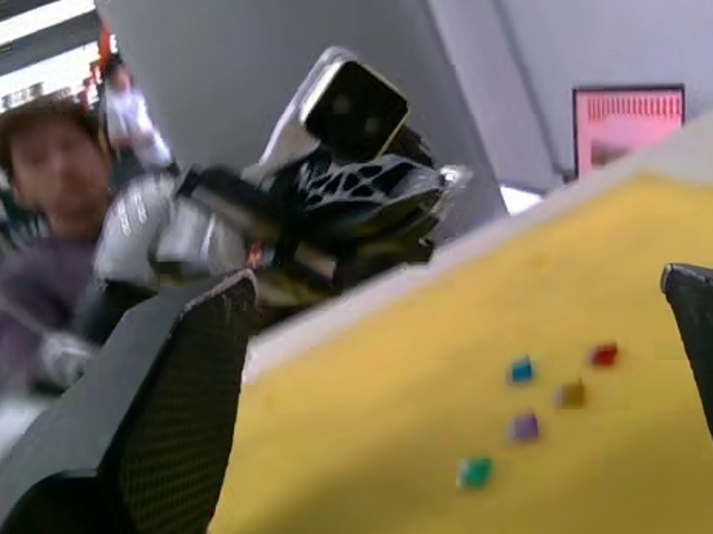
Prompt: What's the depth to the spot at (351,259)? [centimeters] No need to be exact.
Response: about 25 centimeters

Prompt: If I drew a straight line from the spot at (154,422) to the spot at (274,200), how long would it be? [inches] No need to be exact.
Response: about 8 inches

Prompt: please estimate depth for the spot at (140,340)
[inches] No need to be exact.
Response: about 3 inches

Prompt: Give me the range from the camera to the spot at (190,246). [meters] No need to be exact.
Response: about 0.33 meters

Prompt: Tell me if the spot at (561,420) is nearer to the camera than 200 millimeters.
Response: no

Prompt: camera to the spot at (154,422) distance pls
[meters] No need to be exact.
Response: about 0.07 meters

